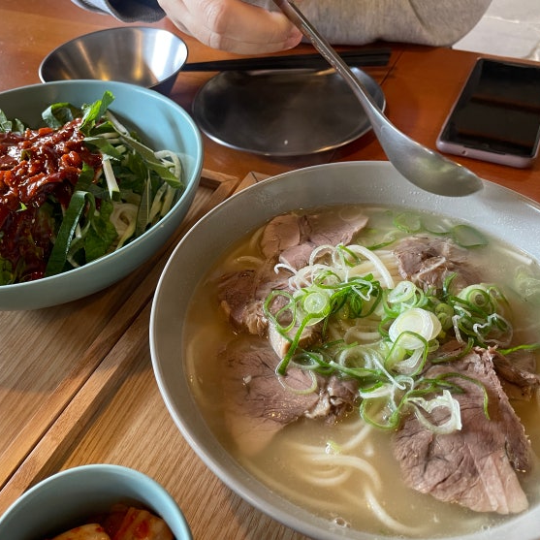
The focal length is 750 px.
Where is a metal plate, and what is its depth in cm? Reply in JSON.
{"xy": [283, 111], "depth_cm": 60.1}
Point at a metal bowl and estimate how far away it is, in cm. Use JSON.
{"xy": [118, 57], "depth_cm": 66.7}
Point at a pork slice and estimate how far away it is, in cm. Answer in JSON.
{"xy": [469, 448], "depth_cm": 39.2}
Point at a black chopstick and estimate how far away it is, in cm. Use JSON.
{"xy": [296, 61], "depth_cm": 63.0}
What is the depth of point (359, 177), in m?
0.493
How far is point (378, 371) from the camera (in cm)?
42.0
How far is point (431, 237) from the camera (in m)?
0.486
